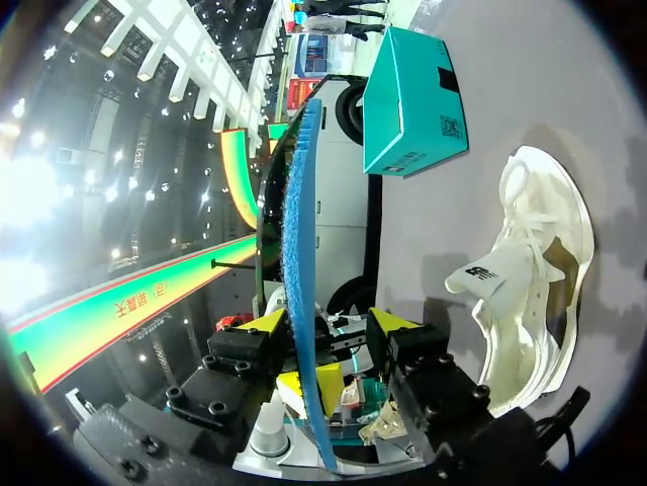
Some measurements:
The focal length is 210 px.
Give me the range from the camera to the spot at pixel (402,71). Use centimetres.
29.6 cm
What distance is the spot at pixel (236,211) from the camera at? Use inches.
255.6 in
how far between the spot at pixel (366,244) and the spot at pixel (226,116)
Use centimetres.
676.4 cm
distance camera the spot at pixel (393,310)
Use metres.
0.730 m
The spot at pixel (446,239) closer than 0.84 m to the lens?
yes
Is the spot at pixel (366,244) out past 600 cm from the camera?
no
